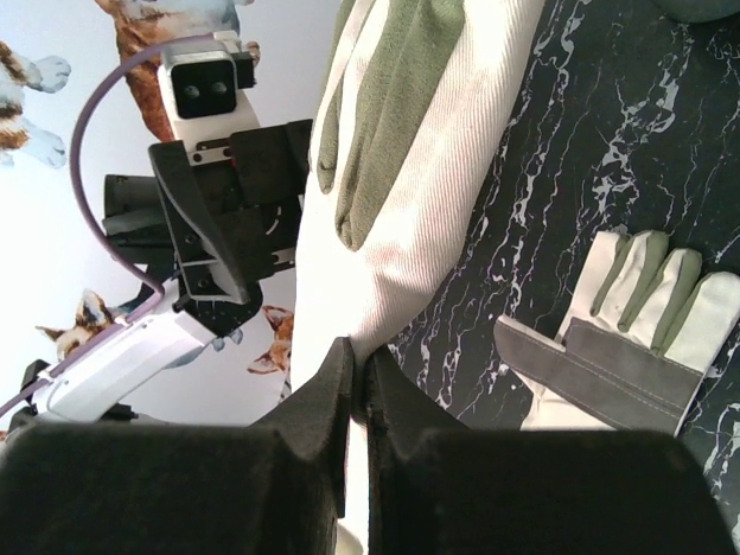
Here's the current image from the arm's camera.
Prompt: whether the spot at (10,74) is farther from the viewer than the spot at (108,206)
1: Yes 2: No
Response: 1

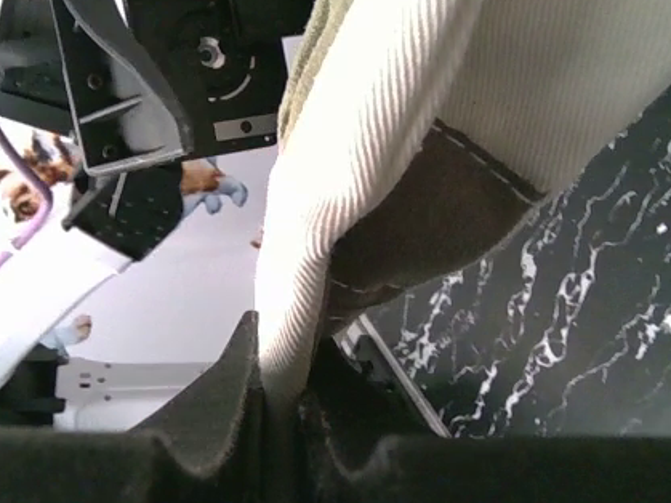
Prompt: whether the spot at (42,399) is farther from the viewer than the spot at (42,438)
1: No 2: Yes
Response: 2

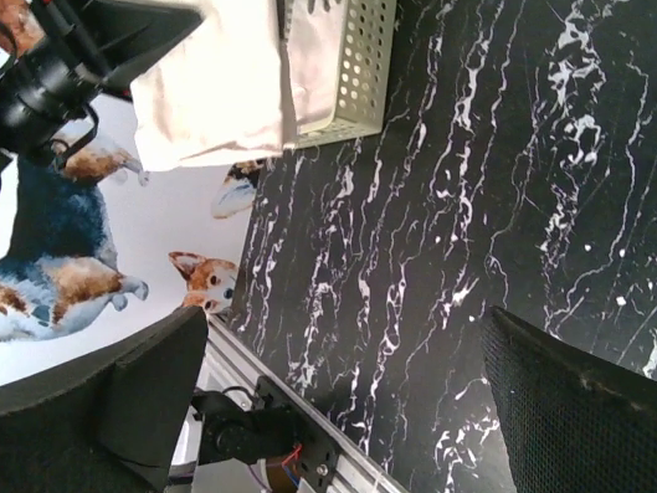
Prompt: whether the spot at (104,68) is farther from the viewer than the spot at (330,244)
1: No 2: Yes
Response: 1

